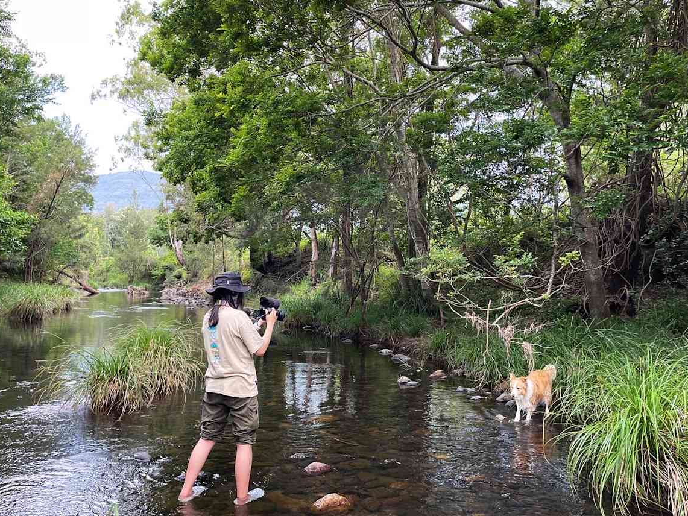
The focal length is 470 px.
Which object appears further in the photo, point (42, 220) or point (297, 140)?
point (42, 220)

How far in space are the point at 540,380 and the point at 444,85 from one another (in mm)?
6712

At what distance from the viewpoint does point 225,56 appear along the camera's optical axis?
11623 millimetres

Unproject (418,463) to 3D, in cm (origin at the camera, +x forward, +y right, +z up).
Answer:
(538, 85, -235)

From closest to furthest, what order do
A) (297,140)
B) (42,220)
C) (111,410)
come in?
(111,410), (297,140), (42,220)

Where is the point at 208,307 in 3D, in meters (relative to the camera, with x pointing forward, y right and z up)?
(28.20, -8.05, -2.95)

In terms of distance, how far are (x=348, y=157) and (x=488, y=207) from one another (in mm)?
3636

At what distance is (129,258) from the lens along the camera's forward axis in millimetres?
51259

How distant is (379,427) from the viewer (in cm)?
675

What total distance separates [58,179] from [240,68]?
21104mm

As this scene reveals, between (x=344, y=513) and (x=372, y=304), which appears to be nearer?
(x=344, y=513)

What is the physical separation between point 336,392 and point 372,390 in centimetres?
68

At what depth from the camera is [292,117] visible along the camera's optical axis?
1037 cm

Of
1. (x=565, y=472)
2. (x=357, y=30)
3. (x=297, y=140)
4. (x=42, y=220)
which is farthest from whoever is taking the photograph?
(x=42, y=220)

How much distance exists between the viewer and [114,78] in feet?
101

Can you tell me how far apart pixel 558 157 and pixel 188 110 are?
35.4 ft

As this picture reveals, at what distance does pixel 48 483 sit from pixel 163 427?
1.84 meters

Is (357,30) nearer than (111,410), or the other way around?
(111,410)

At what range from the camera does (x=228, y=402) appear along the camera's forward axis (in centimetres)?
435

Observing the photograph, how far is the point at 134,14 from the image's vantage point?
85.5 feet

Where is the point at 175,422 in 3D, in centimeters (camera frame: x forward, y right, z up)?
(688, -243, -238)

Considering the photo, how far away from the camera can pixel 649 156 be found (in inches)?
359

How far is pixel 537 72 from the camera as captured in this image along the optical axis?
27.5 feet
